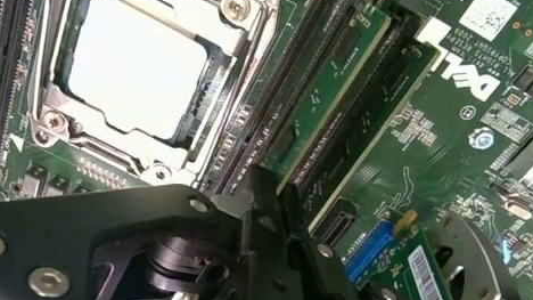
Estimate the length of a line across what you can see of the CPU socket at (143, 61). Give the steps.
Real span ≈ 7.8 cm
Edge pixels: (40, 48), (253, 76)
Apparent span = √((253 − 40)² + (76 − 48)²) = 215 px
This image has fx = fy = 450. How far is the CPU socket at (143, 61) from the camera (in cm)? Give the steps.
Depth = focal length × real span ÷ apparent span = 450 × 7.8 ÷ 215 = 16.3 cm
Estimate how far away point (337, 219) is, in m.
0.185
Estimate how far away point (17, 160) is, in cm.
19.4
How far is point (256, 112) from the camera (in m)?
0.167
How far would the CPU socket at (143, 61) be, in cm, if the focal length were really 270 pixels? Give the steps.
Depth = focal length × real span ÷ apparent span = 270 × 7.8 ÷ 215 = 9.8 cm
